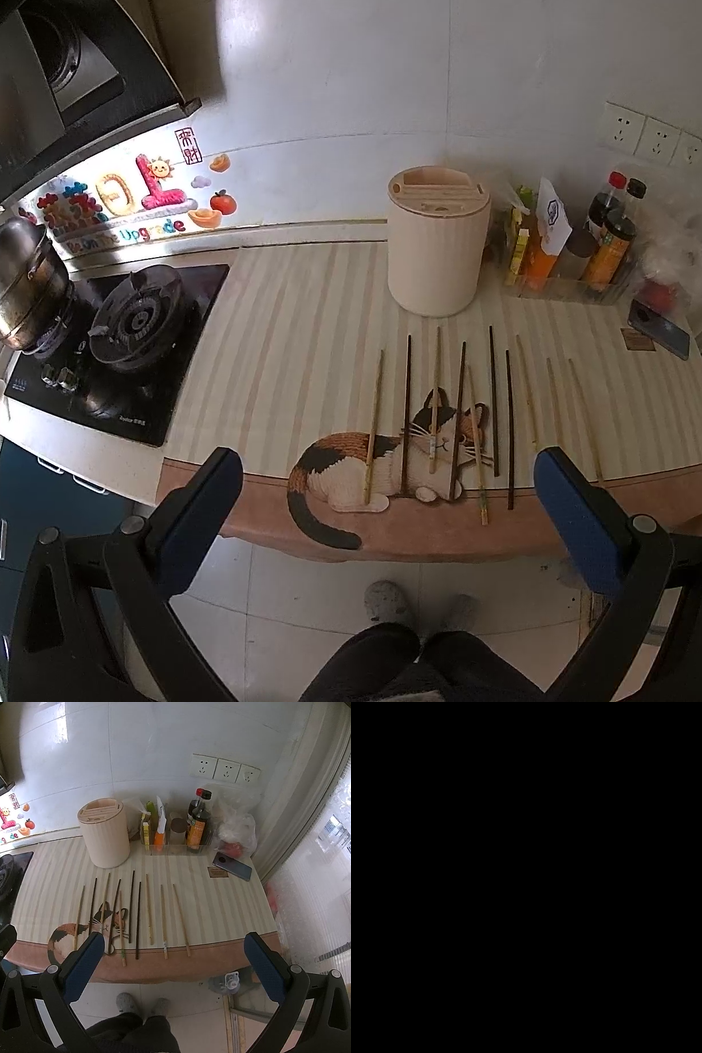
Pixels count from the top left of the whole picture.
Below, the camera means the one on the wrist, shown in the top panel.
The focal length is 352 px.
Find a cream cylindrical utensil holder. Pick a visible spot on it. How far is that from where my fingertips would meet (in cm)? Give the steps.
Where the fingertips would meet: at (385, 437), depth ≈ 13.1 cm
Cream cylindrical utensil holder: at (436, 241), depth ≈ 46.1 cm
Ahead = object depth - fingertip depth = 46.1 - 13.1 = 33.0 cm
Right of the fingertips ≈ 6.9 cm
Down from the fingertips ≈ -17.7 cm
Distance = √(ahead² + right² + down²) = √(33.0² + 6.9² + (-17.7)²) = 38.1 cm
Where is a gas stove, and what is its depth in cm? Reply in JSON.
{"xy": [132, 324], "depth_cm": 60.1}
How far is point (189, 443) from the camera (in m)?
0.487
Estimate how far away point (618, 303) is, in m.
0.605
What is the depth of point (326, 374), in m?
0.550
